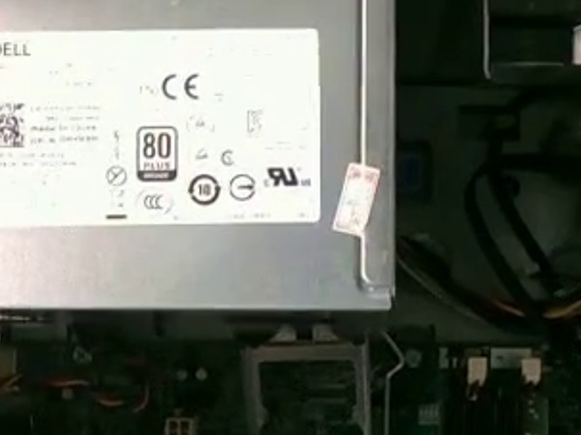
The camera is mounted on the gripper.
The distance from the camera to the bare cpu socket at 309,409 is 30.0 cm.
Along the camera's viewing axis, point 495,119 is 32.0 cm out.
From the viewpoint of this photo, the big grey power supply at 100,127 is 17.4 cm away.
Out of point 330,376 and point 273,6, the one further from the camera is point 330,376.
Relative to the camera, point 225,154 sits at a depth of 17.1 cm.
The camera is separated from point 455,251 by 31.0 cm.
